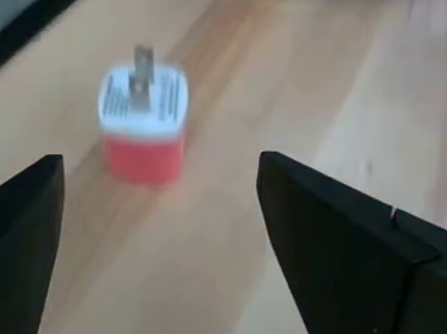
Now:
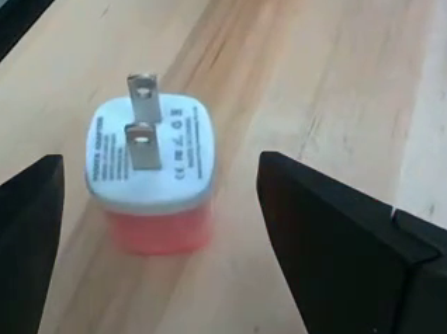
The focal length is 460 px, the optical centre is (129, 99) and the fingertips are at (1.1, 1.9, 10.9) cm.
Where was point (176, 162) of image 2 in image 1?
[160, 109]
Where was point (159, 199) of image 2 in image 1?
[146, 133]
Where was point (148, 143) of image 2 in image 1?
[143, 92]
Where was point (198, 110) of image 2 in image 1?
[180, 78]
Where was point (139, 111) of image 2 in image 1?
[140, 71]
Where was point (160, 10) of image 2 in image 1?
[165, 13]
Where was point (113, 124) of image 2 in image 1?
[120, 81]
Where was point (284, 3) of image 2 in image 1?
[261, 20]
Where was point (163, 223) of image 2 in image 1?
[147, 152]
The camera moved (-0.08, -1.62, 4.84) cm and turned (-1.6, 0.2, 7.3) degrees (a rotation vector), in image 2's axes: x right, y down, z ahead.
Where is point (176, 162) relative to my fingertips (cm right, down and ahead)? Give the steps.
Same point in image 1: (160, 109)
Lens distortion: small
Corrected for the turn = (160, 109) rotated by (1.6, -0.2, -7.3) degrees = (159, 92)
Disparity in y = 92 - 162 = -70 px
Pixels from centre = 92 - 99 = -7 px
Depth = (focal length * move down - pixels from centre * move ahead) / disparity = (460 * (-1.62) - (-7) * 4.84) / (-70) = (-745.2 - (-33.88)) / (-70) = -711.32 / (-70) = 10.2 cm
Right of the camera = (x - centre x) * depth / focal length = (176 - 129) * 10.2 / 460 = 1.0 cm
Down from the camera = (y - centre y) * depth / focal length = (162 - 99) * 10.2 / 460 = 1.4 cm
Offset = (right, down, depth) - fingertips = (1.0, 1.4, 10.2) - (1.1, 1.9, 10.9) = (-0.1, -0.5, -0.7) cm
If I closed now, would that point be between the fingertips? yes
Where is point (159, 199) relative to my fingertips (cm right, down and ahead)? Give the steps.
Same point in image 1: (146, 133)
Lens distortion: small
Corrected for the turn = (146, 133) rotated by (1.6, -0.2, -7.3) degrees = (148, 118)
Disparity in y = 118 - 199 = -81 px
Pixels from centre = 118 - 99 = 19 px
Depth = (focal length * move down - pixels from centre * move ahead) / disparity = (460 * (-1.62) - 19 * 4.84) / (-81) = (-745.2 - 91.96) / (-81) = -837.16 / (-81) = 10.3 cm
Right of the camera = (x - centre x) * depth / focal length = (159 - 129) * 10.3 / 460 = 0.7 cm
Down from the camera = (y - centre y) * depth / focal length = (199 - 99) * 10.3 / 460 = 2.2 cm
Offset = (right, down, depth) - fingertips = (0.7, 2.2, 10.3) - (1.1, 1.9, 10.9) = (-0.4, 0.3, -0.6) cm
If I closed now, would that point be between the fingertips? yes
